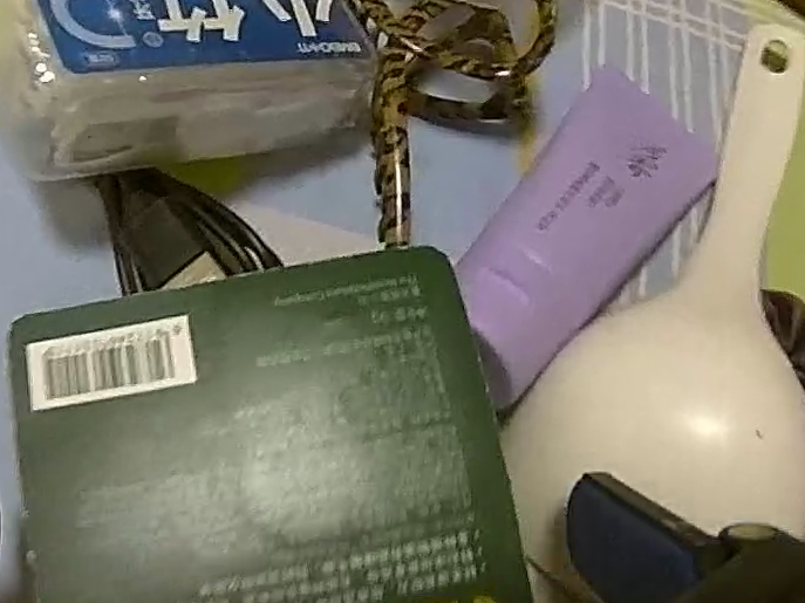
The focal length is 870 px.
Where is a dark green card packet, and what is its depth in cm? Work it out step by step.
Location: (266, 473)
Opposite edges: (21, 543), (504, 463)
Apparent size = √((504 − 21)² + (543 − 463)²) = 490 px
True size ≈ 9.3 cm
Depth = focal length × true size / apparent size = 870 × 9.3 / 490 = 16.5 cm
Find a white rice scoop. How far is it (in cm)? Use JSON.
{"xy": [688, 390], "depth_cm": 16.2}
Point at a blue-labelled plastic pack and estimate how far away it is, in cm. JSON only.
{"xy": [174, 50], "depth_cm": 16.8}
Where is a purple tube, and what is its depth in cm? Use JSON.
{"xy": [589, 216], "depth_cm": 19.7}
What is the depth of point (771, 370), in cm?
16.2
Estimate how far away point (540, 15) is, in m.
0.200
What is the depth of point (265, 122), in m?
0.191
